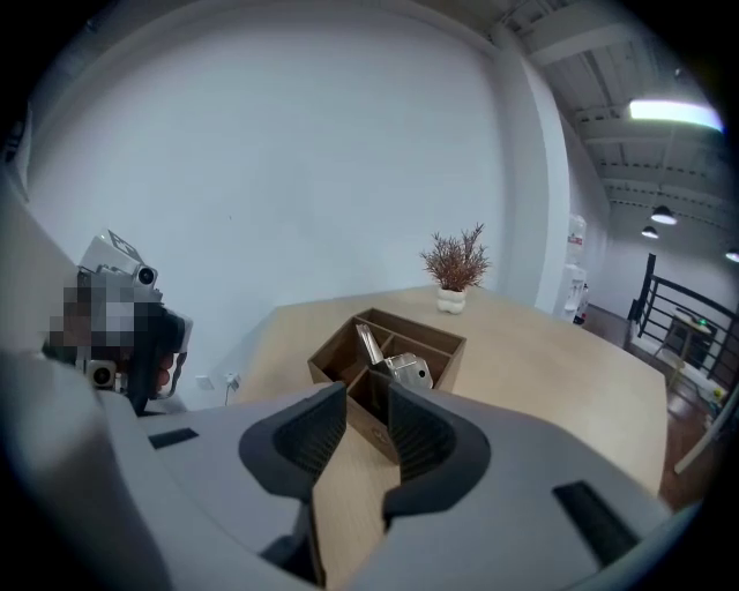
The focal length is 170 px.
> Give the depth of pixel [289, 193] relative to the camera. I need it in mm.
Close to 546 mm.
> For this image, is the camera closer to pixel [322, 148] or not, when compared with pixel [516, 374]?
no
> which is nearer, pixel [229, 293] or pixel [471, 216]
Pixel [229, 293] sits closer.
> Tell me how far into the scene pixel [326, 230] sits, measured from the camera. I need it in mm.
630 mm from the camera.
